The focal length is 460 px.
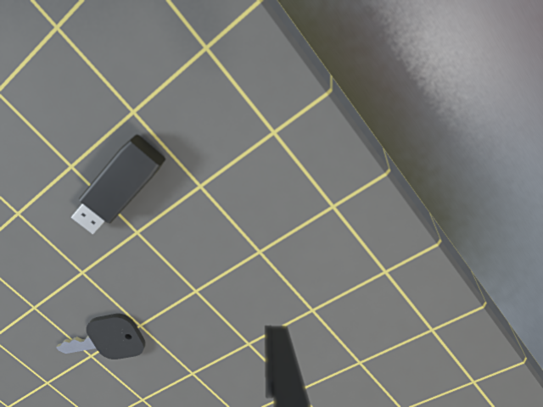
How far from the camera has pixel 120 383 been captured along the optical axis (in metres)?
0.263

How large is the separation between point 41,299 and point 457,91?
0.962 meters

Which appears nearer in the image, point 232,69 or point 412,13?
point 232,69

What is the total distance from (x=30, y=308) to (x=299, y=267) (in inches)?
5.80

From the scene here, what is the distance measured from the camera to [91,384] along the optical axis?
0.266 m

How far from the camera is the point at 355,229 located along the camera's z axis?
0.652ft

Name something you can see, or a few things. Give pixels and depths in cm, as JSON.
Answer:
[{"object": "USB stick", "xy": [118, 183], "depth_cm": 19.1}, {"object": "key", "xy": [109, 337], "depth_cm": 24.2}]

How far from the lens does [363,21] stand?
3.109 feet

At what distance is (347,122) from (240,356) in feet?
0.452

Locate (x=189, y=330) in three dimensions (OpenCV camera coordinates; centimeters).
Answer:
(-4.3, 6.6, 23.8)

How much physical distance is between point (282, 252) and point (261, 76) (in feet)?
0.260

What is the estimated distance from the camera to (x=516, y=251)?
115.1cm

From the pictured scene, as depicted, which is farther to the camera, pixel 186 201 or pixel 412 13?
pixel 412 13

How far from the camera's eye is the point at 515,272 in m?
1.180

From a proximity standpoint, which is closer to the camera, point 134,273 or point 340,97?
point 340,97

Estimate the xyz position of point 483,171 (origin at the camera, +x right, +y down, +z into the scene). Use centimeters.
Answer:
(49.5, -7.4, 106.6)

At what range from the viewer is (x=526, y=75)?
3.149ft

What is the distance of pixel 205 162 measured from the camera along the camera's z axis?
192 millimetres
